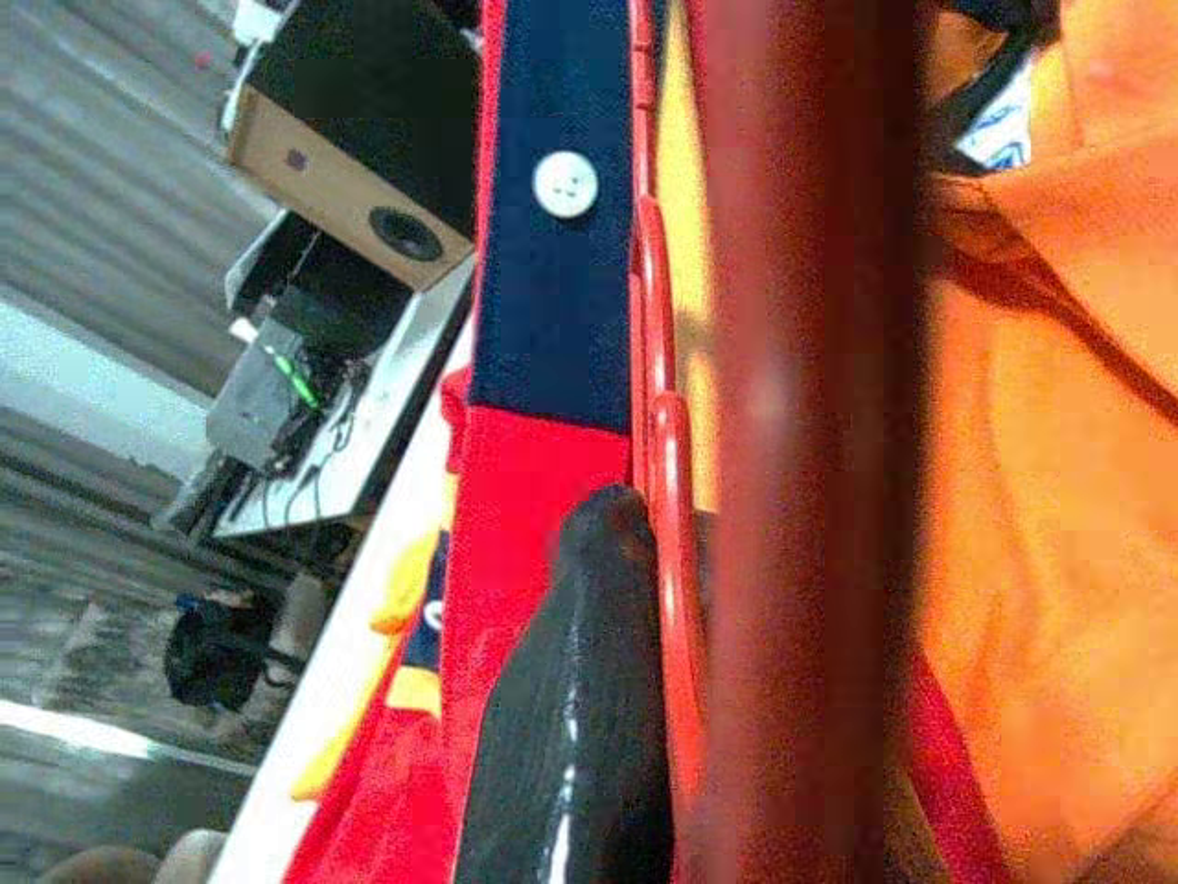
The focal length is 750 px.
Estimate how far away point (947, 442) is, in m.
0.158
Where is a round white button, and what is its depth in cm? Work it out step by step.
Pixel: (554, 174)
Edges: (532, 185), (597, 185)
Span in the image = 597 − 532 = 65 px
Actual span ≈ 1.1 cm
Depth = focal length × actual span / span in the image = 750 × 1.1 / 65 = 12.7 cm
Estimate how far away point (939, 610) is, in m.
0.145
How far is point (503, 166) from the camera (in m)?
0.123
